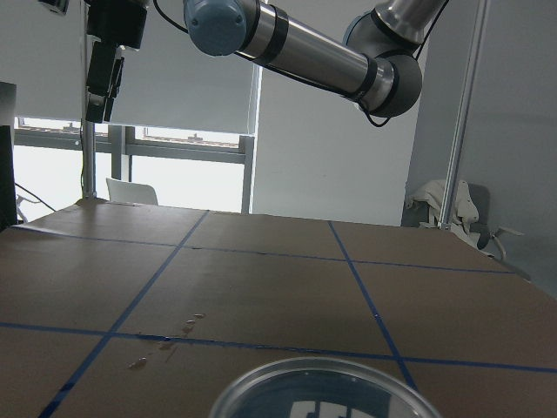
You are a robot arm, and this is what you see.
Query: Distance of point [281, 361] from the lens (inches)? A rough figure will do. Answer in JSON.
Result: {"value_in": 21}
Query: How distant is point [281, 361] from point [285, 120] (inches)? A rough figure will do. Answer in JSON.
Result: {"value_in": 80}
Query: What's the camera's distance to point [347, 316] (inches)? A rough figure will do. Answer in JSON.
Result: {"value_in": 26}
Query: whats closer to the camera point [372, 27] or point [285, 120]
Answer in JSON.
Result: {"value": "point [372, 27]"}
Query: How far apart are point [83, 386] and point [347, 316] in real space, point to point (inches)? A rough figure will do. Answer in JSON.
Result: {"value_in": 16}
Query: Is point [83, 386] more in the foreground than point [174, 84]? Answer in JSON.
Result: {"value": true}
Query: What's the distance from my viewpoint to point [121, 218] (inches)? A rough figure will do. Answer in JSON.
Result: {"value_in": 44}
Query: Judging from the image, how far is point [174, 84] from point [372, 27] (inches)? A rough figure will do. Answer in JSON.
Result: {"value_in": 73}
